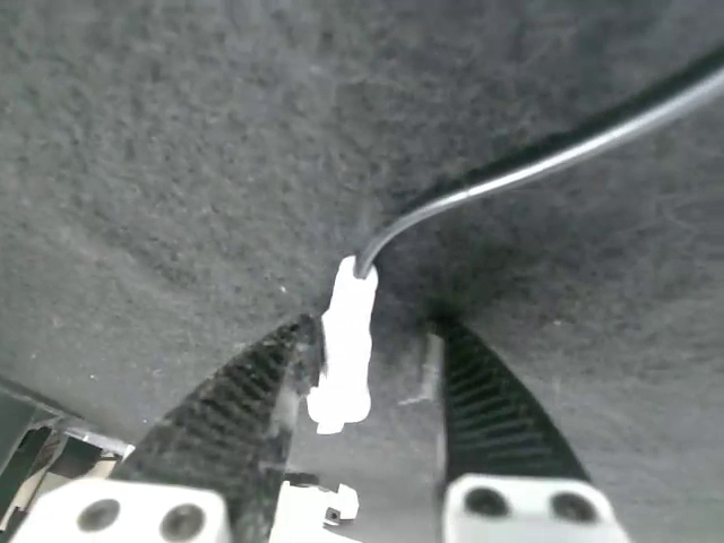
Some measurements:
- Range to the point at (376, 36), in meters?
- 0.070 meters
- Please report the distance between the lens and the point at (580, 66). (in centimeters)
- 6.7 centimeters
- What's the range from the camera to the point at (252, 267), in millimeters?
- 119 millimeters
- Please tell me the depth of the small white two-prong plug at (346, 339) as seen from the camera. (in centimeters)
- 12.0 centimeters
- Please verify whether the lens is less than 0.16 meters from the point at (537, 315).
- yes
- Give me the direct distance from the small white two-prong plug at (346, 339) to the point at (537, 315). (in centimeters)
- 4.3 centimeters
